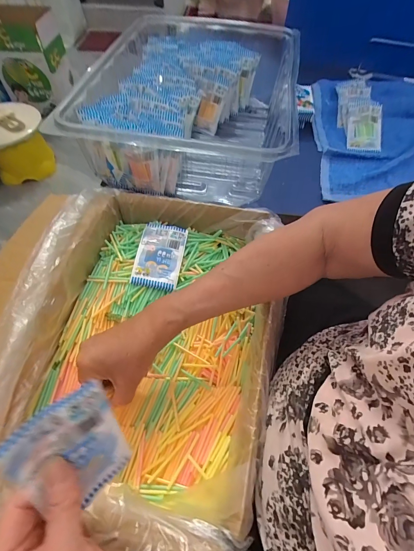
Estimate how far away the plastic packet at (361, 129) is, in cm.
59.2
